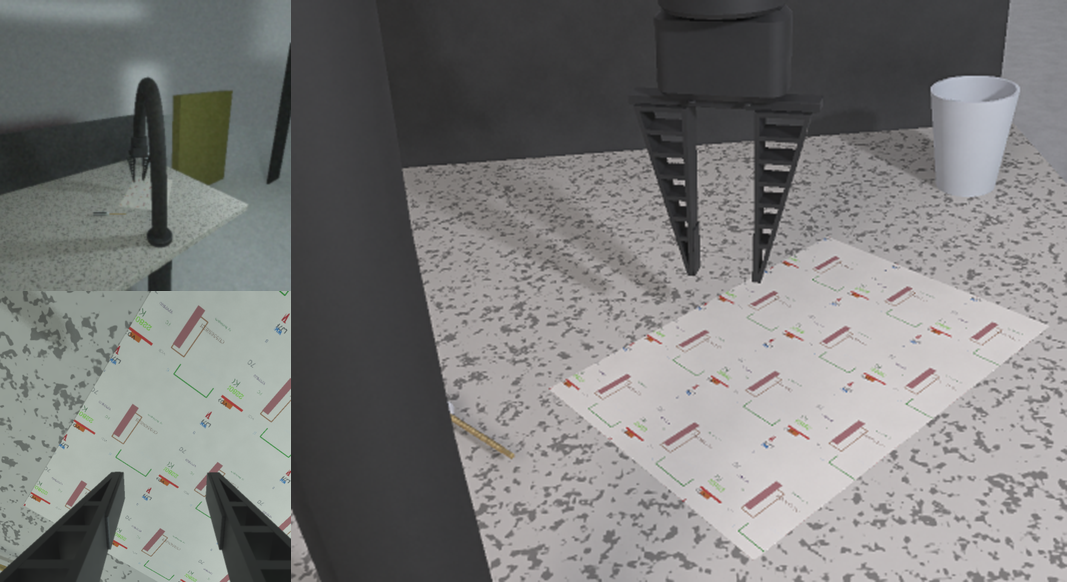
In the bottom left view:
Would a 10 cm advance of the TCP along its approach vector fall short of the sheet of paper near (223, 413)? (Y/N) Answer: N
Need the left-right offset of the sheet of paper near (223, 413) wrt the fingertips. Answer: Right 4.0 cm
